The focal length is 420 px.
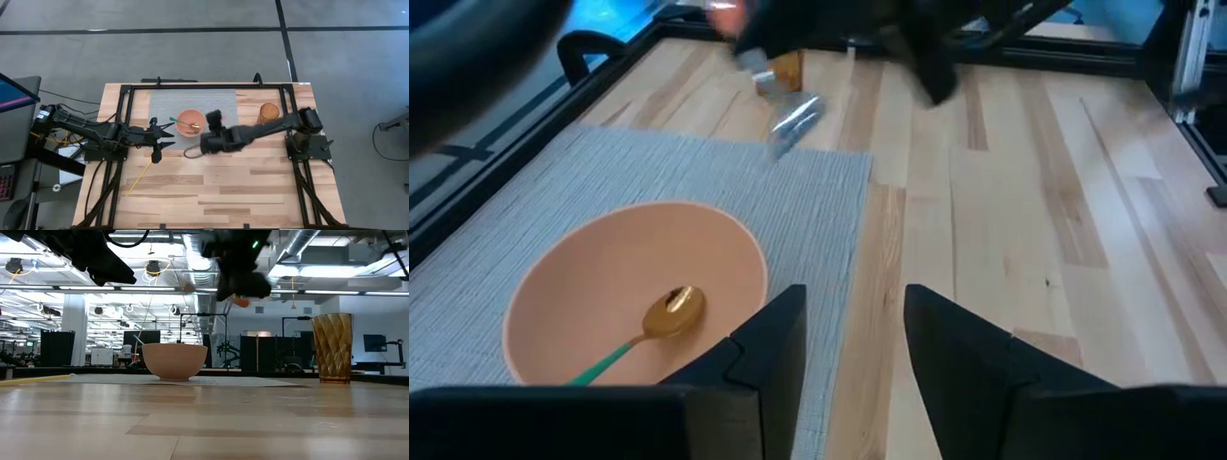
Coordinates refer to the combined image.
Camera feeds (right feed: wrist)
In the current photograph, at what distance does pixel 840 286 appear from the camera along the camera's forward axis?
32.8cm

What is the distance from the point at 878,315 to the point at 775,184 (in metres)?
0.173

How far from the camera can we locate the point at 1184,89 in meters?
0.500

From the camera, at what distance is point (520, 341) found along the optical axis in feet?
0.730

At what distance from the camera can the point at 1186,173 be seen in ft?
1.413

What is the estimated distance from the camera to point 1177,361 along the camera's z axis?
11.16 inches

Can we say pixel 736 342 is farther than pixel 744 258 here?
No

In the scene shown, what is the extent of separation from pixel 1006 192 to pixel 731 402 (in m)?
0.415

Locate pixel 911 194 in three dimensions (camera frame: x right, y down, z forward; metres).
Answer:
(0.087, -0.038, 0.404)

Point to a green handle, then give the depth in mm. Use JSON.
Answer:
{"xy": [606, 363], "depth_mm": 229}

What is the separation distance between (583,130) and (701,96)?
5.71 inches

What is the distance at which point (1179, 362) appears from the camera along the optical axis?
28.3 centimetres

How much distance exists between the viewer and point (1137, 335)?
0.298 m

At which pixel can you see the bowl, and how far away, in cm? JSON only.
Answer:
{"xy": [640, 294], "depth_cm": 29.3}

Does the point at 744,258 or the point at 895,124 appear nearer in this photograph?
the point at 744,258

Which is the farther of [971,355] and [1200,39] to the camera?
[1200,39]

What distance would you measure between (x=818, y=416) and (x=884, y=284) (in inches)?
4.50

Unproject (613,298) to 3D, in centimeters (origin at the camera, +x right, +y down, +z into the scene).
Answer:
(-14.2, 4.4, 28.2)

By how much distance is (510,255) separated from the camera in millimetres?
347
